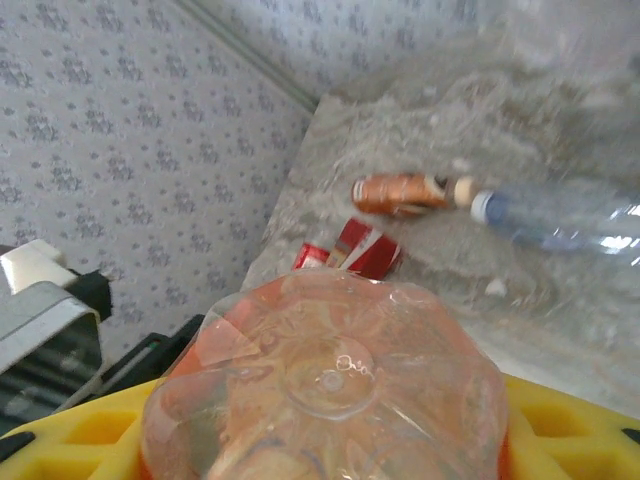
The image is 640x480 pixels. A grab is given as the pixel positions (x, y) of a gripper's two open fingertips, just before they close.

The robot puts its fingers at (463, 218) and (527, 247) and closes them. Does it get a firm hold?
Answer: No

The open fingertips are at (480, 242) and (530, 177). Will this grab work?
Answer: Yes

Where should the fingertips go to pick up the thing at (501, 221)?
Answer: [[478, 236], [539, 188]]

